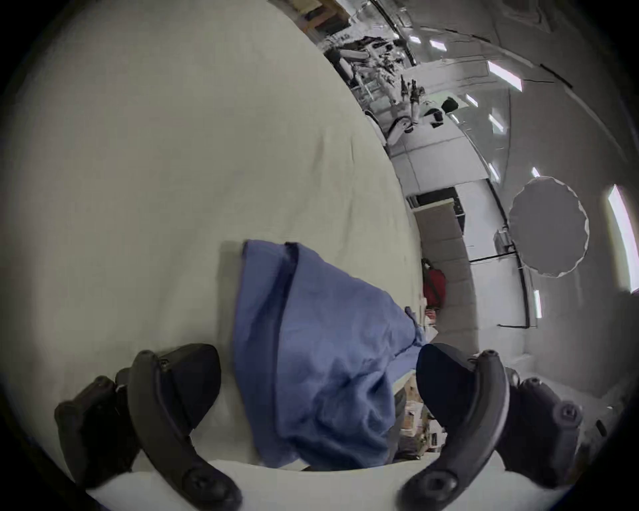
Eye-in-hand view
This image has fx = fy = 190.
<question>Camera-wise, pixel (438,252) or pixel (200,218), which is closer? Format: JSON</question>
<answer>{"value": "pixel (200,218)"}</answer>
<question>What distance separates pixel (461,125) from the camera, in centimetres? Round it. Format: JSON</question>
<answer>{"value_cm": 572}</answer>
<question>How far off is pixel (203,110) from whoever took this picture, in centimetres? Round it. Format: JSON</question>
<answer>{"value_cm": 9}</answer>
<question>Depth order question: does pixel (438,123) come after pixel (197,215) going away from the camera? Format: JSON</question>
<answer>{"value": true}</answer>
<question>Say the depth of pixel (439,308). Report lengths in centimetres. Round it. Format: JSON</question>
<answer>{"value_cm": 96}</answer>
